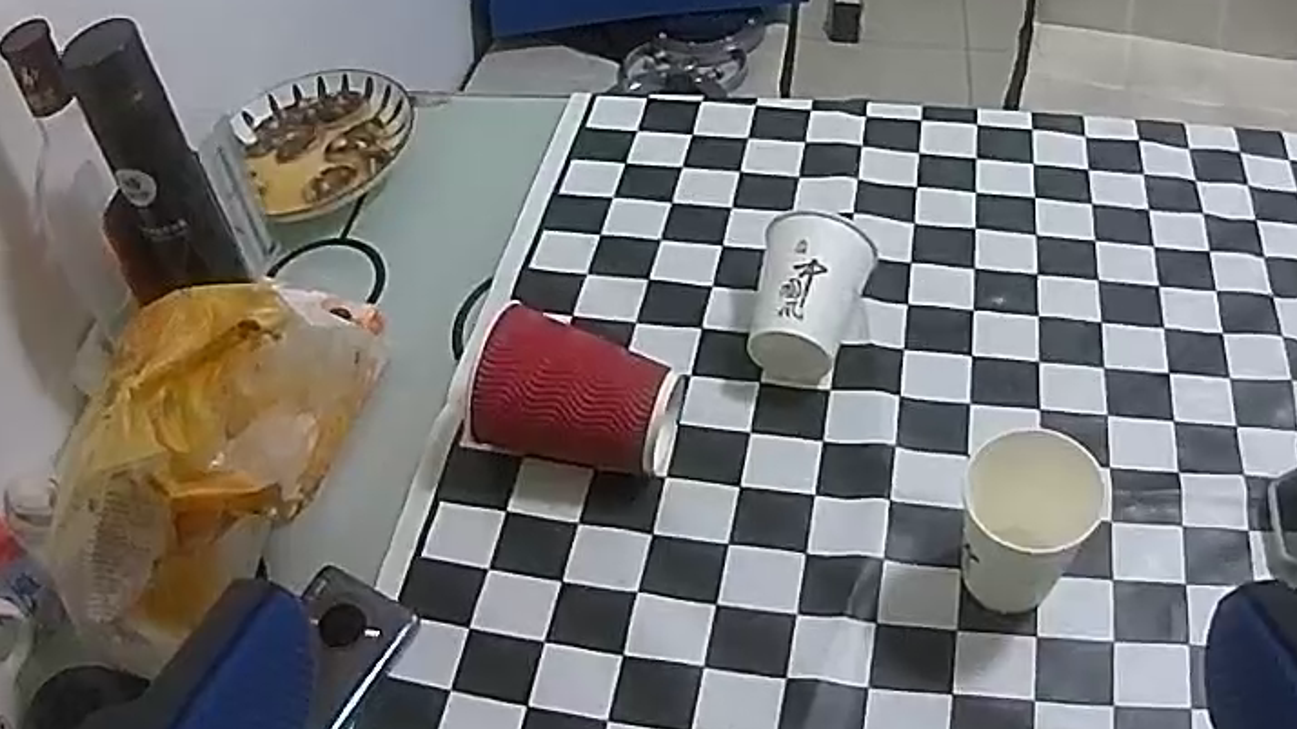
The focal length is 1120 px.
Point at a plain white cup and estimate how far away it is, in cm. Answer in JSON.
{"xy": [1032, 517], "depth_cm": 54.4}
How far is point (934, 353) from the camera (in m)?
0.72
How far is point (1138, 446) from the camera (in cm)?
66.6
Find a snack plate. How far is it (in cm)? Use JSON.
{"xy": [324, 140], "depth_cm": 87.5}
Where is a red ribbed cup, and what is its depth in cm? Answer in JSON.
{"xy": [565, 395], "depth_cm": 62.2}
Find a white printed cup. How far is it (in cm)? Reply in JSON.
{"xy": [811, 295], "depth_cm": 68.3}
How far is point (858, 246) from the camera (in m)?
0.71
